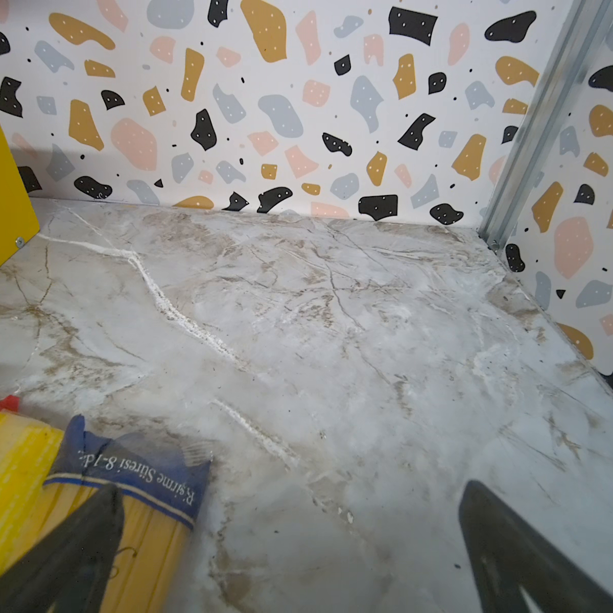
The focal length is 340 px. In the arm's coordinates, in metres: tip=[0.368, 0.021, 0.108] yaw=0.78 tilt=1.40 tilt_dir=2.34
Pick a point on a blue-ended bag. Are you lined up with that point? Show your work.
Blue-ended bag: pixel (138, 478)
Spot straight below the gripper: below the image
Offset right in the image ≈ -0.064 m
Offset up in the image ≈ 0.035 m
Image right, in the arm's axes = (cos(yaw), sin(yaw)) = (cos(0.78), sin(0.78)) = (0.711, 0.703)
Image up, in the arm's axes = (-sin(yaw), cos(yaw)) = (-0.703, 0.711)
Move = offset right × image right + offset up × image up = -0.064 × (0.711, 0.703) + 0.035 × (-0.703, 0.711) = (-0.070, -0.020) m
Target = tip + move = (0.368, 0.021) + (-0.070, -0.020) = (0.298, 0.001) m
Distance to move = √((-0.070)² + (-0.020)²) = 0.073 m
Lined up (within 0.02 m)? 0.073 ≥ 0.02, so no
